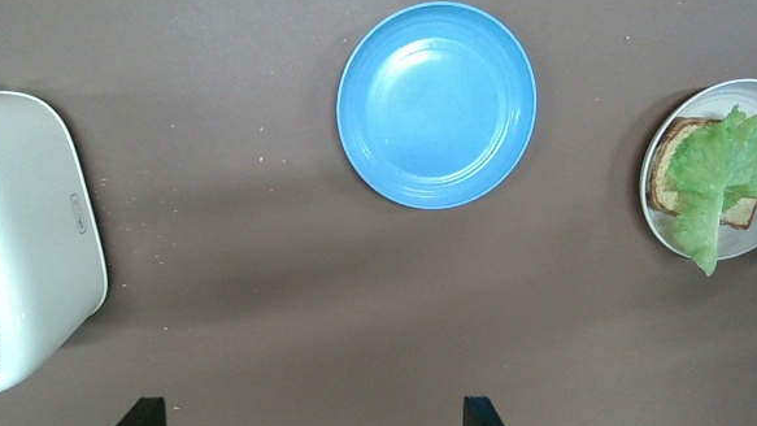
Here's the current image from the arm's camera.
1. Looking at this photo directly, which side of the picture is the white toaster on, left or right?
left
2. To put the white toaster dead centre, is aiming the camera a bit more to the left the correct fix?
yes
